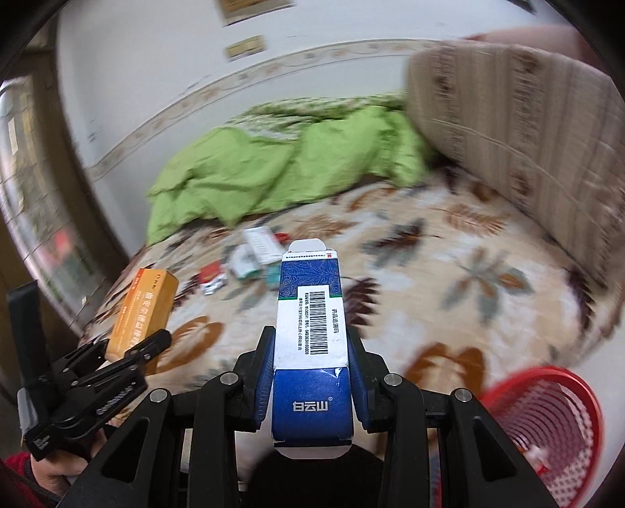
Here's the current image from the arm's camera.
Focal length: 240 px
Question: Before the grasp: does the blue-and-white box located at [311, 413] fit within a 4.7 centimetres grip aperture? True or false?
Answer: true

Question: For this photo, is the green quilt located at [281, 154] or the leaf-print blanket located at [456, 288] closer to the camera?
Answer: It looks like the leaf-print blanket is nearer.

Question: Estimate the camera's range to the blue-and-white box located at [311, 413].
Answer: Maybe 8.6 centimetres.

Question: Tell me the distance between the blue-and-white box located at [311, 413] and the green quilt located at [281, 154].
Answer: I'd say 75.6 centimetres.

